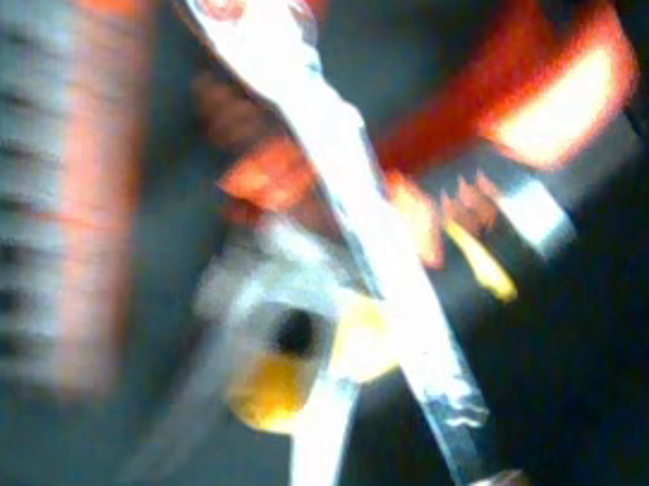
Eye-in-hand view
Question: What distance separates the spot at (542, 99) from the spot at (252, 439)? In centimeters, please. Just the number.
Answer: 11.4

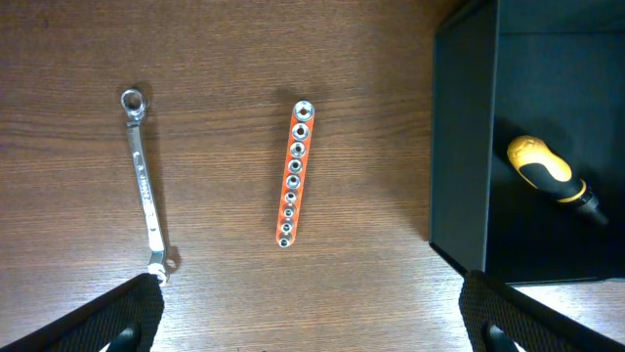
Question: What distance separates the spot at (365, 163) from the spot at (335, 184)? In centimeters, please. Just the number.
Answer: 3.1

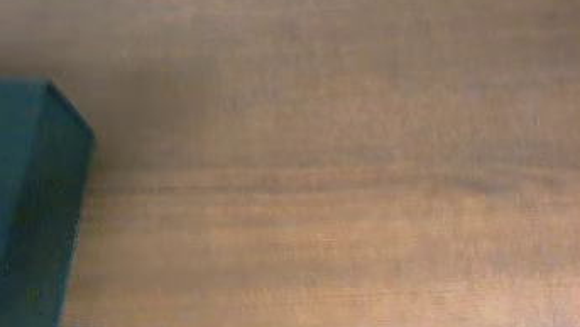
Question: What distance separates the spot at (117, 16) from the spot at (426, 188)? In centimeters, please. Just the number.
Answer: 30.9

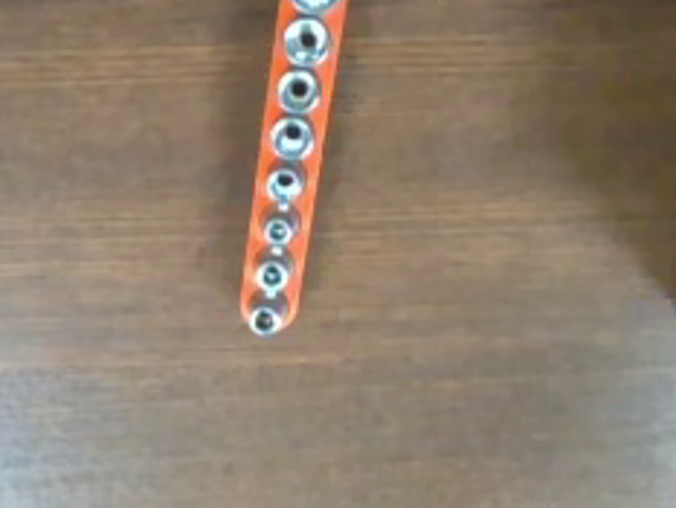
Question: What distance separates the spot at (207, 442) from the spot at (10, 146)? In centimeters, please. Just the number.
Answer: 10.5

